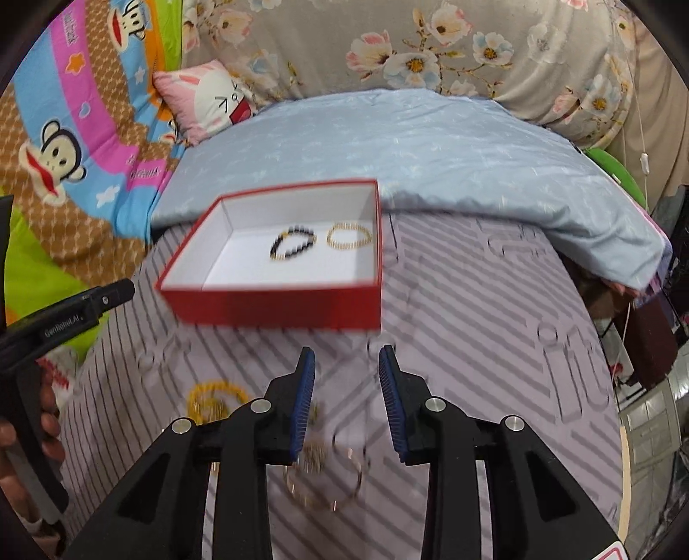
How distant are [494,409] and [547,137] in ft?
3.199

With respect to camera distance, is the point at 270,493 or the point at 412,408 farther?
the point at 270,493

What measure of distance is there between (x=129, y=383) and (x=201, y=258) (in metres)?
0.187

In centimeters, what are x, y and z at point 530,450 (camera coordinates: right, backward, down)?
(5.3, -5.2, 4.6)

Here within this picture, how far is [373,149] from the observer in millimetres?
472

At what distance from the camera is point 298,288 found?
20.6 cm

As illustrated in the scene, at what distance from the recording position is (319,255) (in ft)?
1.073

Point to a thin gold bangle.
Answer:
(327, 483)

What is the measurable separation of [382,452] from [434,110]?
0.912 meters

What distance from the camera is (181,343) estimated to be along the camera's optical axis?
0.842 feet

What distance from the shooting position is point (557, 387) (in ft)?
0.584

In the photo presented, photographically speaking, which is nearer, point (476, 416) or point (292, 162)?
point (476, 416)

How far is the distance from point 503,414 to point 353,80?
3.744 feet

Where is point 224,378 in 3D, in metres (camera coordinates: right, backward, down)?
(-0.116, -0.227, 0.085)

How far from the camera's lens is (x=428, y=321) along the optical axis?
24.8cm

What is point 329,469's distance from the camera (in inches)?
6.72

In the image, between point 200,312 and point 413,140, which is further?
point 413,140

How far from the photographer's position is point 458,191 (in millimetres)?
353
